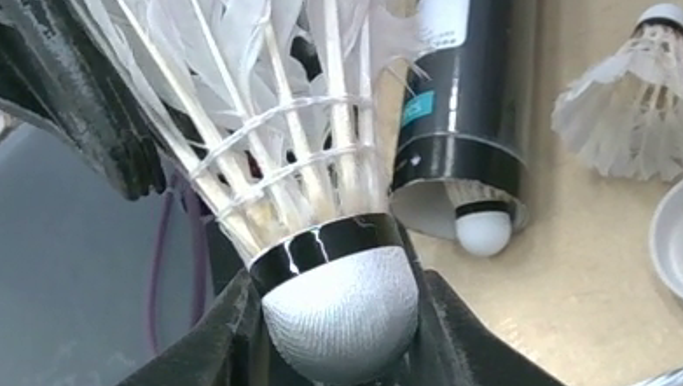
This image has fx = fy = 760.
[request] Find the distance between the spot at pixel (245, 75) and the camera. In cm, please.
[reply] 11.8
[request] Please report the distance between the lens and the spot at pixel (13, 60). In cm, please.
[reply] 15.2
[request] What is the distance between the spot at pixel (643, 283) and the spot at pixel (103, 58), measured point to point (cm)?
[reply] 26.9
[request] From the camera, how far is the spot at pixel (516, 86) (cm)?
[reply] 37.4
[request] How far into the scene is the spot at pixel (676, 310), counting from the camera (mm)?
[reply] 311
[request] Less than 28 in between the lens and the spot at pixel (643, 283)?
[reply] Yep.
